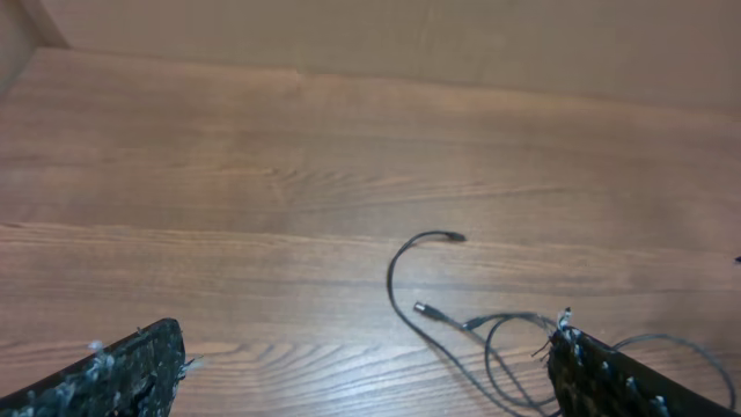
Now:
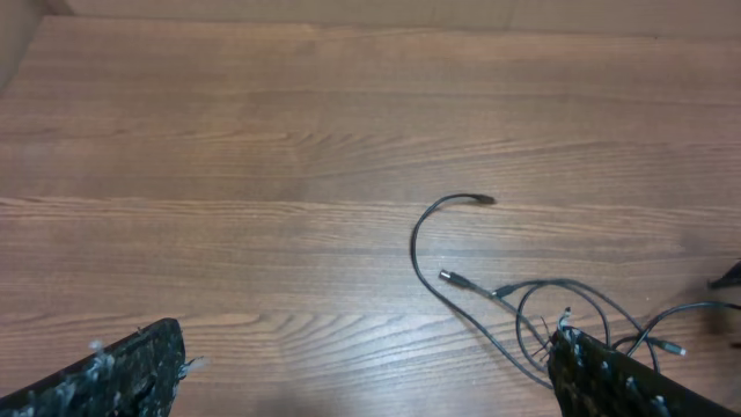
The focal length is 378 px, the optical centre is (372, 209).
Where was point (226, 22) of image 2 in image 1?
[218, 63]
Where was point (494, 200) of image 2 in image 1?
[465, 238]
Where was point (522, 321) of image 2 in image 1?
[491, 352]
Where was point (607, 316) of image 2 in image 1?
hidden
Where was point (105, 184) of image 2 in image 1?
[90, 212]
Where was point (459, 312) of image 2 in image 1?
[432, 343]
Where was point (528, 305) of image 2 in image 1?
[496, 337]
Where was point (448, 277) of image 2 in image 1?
[422, 309]
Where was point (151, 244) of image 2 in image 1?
[133, 273]
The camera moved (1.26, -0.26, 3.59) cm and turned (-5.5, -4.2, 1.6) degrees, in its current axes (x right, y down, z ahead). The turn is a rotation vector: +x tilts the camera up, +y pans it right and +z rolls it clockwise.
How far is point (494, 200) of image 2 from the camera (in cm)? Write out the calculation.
Same point in image 1: (465, 238)
Lens distortion: small
Corrected for the turn = (465, 238) rotated by (5.5, 4.2, -1.6) degrees = (495, 199)
Parallax in x = 495 - 494 = 1 px, too small to triangulate
Depth ≈ 56.9 cm
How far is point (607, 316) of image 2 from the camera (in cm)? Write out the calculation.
Same point in image 1: hidden, so can't triangulate
Depth ≈ 50.3 cm
